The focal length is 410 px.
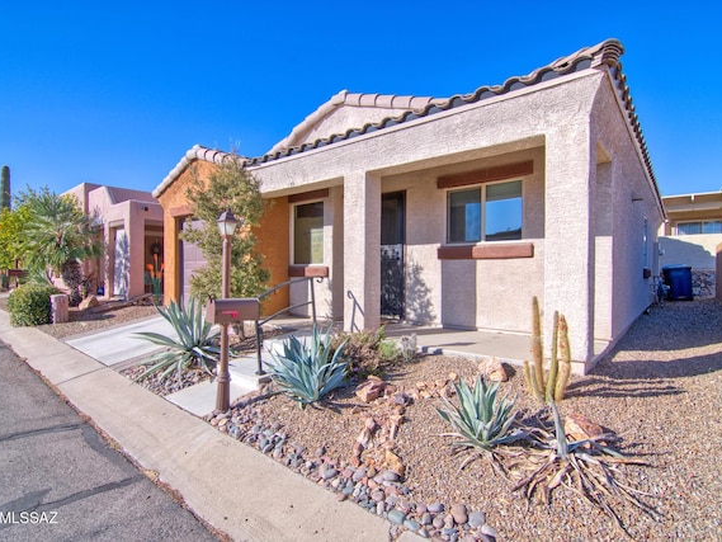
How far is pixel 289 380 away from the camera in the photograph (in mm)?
4557

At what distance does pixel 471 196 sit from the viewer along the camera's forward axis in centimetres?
752

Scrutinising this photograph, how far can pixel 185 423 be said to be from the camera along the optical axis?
4.58 metres

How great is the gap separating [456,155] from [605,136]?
186 cm

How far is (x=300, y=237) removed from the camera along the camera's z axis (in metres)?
9.51

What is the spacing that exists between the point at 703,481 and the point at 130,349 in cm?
791

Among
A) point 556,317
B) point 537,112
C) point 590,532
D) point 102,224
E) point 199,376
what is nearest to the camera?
point 590,532

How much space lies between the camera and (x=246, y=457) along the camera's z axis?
12.5 feet

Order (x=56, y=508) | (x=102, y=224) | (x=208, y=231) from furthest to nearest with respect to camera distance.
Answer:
1. (x=102, y=224)
2. (x=208, y=231)
3. (x=56, y=508)

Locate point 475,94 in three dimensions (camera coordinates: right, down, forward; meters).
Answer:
(1.45, -2.25, 5.29)

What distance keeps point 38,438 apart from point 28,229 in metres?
13.3

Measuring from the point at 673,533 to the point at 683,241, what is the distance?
72.7 feet

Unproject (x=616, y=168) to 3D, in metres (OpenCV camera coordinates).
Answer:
(3.71, -1.50, 6.09)

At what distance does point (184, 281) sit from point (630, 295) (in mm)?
10049

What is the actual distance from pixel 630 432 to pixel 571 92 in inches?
139

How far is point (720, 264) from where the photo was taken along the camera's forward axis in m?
12.4

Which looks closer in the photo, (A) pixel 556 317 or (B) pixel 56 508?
(B) pixel 56 508

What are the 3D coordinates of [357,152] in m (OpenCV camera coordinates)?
(-0.07, -1.91, 6.69)

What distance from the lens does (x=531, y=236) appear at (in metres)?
6.76

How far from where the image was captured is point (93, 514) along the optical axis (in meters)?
3.12

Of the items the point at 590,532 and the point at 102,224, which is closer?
the point at 590,532

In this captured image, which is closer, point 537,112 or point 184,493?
point 184,493

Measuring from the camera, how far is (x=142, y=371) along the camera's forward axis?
629 centimetres
